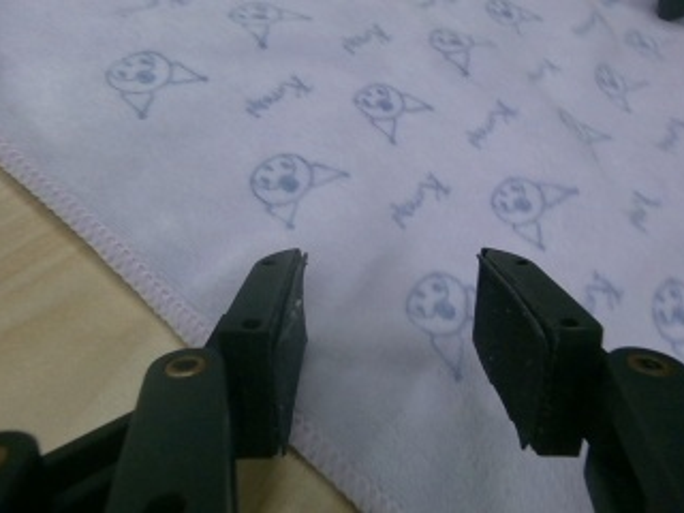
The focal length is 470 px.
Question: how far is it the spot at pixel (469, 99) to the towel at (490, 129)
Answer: Roughly 0.016 m.

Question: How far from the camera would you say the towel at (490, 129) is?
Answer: Roughly 0.176 m.

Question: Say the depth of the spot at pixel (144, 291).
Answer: Roughly 0.114 m.

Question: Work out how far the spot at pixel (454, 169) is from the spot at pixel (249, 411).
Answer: Roughly 0.118 m.

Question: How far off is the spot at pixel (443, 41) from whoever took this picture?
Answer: Roughly 0.194 m.

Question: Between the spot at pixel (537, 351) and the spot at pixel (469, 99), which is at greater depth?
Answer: The spot at pixel (469, 99).

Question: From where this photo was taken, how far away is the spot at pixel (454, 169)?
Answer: Roughly 0.163 m.

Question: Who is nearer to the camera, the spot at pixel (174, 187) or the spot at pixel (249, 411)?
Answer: The spot at pixel (249, 411).

